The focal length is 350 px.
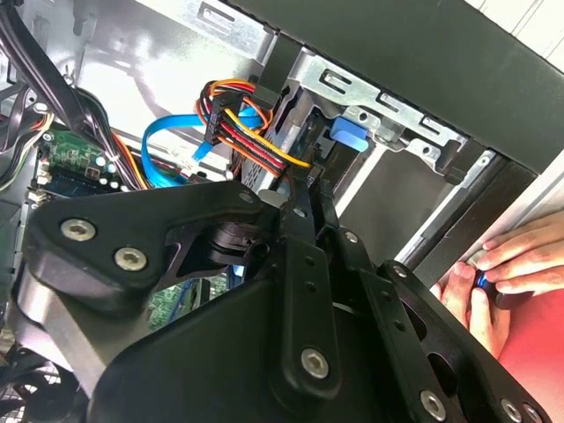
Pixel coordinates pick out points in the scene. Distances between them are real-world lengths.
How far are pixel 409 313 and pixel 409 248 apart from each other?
7.7 centimetres

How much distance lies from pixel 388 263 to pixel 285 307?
0.064m

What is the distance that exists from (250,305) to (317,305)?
0.051 feet

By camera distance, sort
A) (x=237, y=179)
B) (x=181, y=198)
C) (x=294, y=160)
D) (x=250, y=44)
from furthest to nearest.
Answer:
(x=237, y=179)
(x=294, y=160)
(x=250, y=44)
(x=181, y=198)

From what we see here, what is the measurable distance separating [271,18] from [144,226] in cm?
7.8

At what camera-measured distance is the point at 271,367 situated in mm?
66

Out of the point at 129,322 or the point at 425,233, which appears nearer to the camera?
the point at 129,322

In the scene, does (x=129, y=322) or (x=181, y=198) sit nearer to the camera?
(x=129, y=322)

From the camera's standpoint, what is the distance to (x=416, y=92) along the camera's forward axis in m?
0.130

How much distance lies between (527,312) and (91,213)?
1.860ft

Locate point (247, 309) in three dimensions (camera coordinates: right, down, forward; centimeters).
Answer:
(-0.8, 2.3, 7.9)

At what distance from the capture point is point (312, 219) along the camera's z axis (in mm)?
124

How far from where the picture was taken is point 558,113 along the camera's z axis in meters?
0.140

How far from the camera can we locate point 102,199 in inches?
3.26

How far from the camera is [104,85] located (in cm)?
28.0

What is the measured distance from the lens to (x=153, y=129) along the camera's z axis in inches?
6.55

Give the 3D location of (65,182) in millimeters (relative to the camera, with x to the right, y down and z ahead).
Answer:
(-180, -22, 289)

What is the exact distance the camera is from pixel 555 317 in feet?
1.530

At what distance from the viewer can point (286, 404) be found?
0.204 feet

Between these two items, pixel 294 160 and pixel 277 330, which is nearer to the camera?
pixel 277 330

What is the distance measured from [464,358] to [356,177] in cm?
9.6

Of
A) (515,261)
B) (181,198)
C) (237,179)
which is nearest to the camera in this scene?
(181,198)

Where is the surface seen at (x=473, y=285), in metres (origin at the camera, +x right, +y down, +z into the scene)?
(0.230, 0.091, 0.413)
